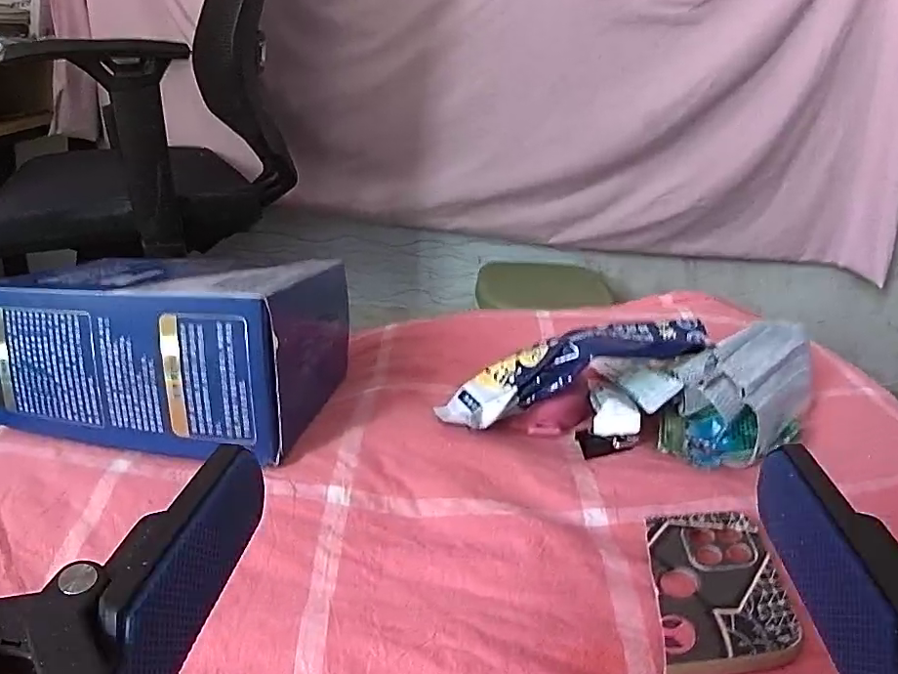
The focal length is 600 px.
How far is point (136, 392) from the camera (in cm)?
22.1
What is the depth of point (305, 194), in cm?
108.6
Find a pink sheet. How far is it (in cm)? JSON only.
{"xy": [432, 632], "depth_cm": 16.7}
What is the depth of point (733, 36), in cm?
98.7
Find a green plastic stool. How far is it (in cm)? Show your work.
Location: (509, 284)
Endpoints: (475, 285), (608, 285)
Apparent size = 608 − 475 = 133 px
Actual size ≈ 23.4 cm
Distance = focal length × actual size / apparent size = 600 × 23.4 / 133 = 105.6 cm
